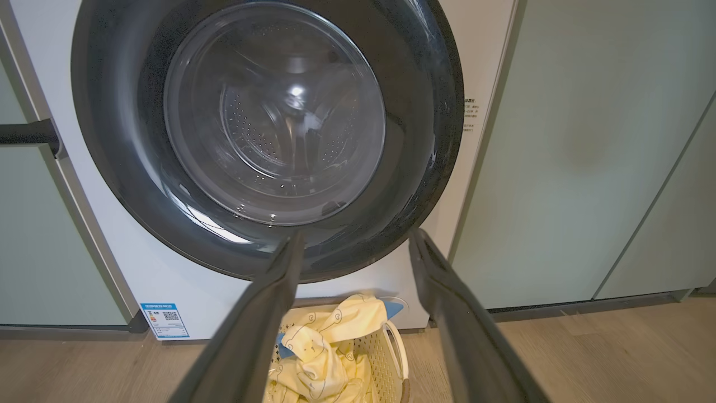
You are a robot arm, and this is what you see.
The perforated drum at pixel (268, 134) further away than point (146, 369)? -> no
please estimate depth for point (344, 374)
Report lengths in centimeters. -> Approximately 42.5 cm.
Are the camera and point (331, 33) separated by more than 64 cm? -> no
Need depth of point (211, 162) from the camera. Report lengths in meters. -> The camera is 0.409 m from point (211, 162).
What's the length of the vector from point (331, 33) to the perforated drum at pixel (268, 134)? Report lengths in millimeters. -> It comes to 161 mm.
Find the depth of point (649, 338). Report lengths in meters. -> About 0.632 m.
